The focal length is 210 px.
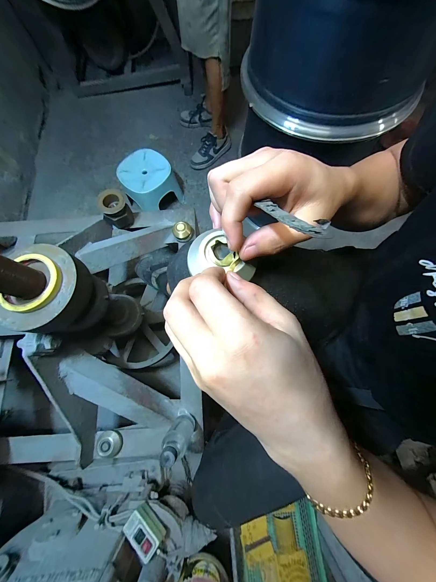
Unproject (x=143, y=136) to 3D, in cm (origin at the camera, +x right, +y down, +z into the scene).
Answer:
(-40.8, -84.7, 113.4)

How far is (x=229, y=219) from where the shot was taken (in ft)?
0.497

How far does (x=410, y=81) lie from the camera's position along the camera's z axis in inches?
18.13

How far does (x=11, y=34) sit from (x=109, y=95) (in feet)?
1.372

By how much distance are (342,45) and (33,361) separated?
2.793 ft

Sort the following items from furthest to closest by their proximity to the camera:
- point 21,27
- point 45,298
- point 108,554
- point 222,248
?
point 21,27 → point 108,554 → point 45,298 → point 222,248

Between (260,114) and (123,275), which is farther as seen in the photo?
(123,275)

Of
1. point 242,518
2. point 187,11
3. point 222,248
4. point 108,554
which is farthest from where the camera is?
point 187,11

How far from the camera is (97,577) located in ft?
1.238

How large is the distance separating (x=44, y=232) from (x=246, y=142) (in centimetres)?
78.2

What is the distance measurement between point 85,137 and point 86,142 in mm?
35

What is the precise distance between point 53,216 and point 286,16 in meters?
1.152

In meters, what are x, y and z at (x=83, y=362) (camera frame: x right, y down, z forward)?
(-0.320, 0.169, 0.489)

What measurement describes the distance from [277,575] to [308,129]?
1.137 metres

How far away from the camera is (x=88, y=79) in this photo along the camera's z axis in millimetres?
1153

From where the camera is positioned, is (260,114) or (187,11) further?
(187,11)

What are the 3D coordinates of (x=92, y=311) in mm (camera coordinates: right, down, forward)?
(-249, 40, 408)

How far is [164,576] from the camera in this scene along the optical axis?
43.9 centimetres

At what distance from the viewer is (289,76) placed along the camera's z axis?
18.55 inches

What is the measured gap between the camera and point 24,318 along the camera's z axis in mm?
318

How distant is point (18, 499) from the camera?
0.681 m

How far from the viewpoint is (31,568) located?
0.403 meters

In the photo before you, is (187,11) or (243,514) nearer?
(243,514)
